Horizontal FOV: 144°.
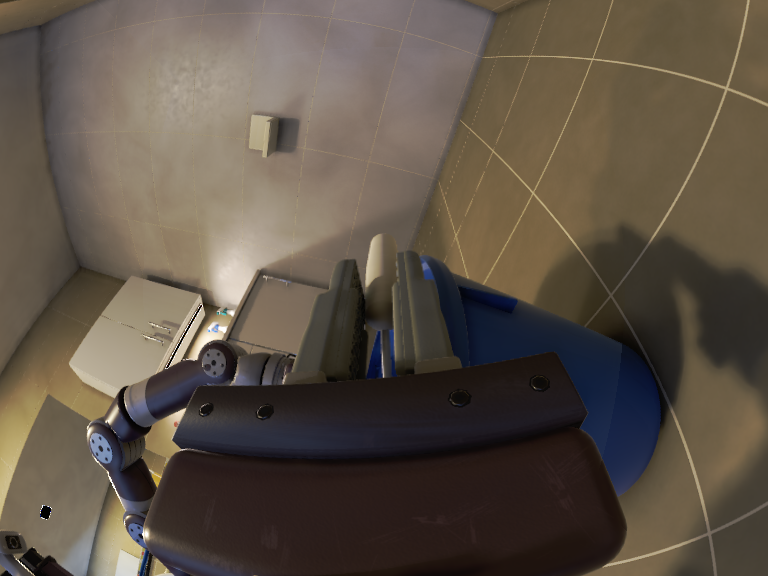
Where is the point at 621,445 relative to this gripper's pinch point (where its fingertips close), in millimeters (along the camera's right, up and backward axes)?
(189, -128, -14)

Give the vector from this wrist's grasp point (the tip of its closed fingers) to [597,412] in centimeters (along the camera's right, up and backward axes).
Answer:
(15.1, -9.1, -1.3)

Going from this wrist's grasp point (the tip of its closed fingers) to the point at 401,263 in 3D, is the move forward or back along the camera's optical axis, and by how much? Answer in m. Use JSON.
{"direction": "back", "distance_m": 0.019}

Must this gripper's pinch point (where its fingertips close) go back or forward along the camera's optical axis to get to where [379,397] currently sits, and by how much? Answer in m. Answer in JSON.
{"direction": "back", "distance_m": 0.091}

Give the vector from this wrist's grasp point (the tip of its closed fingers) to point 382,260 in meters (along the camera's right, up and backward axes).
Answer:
(0.001, 0.011, -0.017)

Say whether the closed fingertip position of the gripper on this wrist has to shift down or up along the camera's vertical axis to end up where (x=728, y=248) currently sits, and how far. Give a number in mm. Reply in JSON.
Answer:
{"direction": "up", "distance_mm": 32}

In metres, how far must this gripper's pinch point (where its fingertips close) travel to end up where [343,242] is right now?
1.46

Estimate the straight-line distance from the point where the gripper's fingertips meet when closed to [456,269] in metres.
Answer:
0.77

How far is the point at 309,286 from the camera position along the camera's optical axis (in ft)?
5.74

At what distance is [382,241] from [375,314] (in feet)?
0.23

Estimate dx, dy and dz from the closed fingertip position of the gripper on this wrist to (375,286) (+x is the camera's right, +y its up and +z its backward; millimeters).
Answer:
(-2, -3, 2)

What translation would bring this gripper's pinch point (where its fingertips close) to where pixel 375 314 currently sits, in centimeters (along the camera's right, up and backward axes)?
(-0.2, -1.6, 1.4)

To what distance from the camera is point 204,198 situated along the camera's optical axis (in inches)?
55.45

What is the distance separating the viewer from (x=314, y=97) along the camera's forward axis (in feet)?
3.60

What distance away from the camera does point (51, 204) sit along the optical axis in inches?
49.28

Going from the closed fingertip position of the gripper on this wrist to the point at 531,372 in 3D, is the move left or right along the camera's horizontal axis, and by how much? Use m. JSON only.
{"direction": "right", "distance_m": 0.034}

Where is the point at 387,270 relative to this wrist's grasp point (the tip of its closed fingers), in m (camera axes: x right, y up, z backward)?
(0.004, 0.005, -0.009)

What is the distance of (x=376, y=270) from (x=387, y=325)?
35 millimetres

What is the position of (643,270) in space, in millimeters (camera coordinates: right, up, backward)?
(297, 20, -262)
